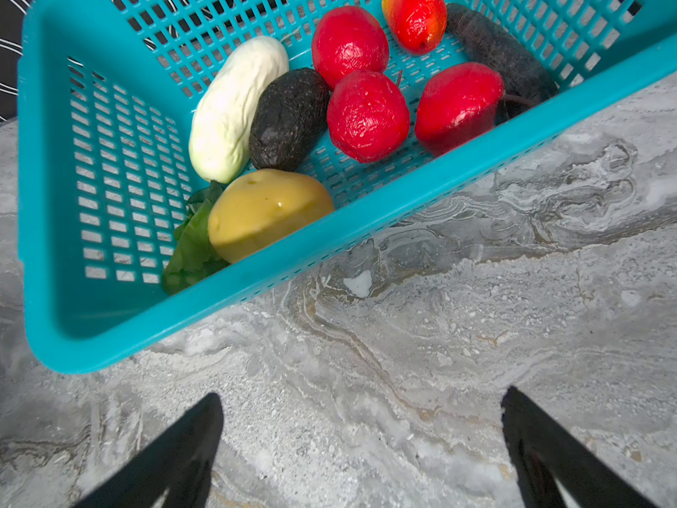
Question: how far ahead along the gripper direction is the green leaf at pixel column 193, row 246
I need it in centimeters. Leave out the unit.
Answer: 12

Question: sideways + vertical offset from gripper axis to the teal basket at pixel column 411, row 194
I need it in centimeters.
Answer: right: 2, then up: 5

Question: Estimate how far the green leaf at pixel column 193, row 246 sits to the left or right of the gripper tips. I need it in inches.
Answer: left: 5

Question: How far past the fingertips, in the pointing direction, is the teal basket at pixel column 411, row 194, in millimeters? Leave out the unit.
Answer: 45

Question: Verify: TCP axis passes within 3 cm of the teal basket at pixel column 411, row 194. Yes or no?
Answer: no

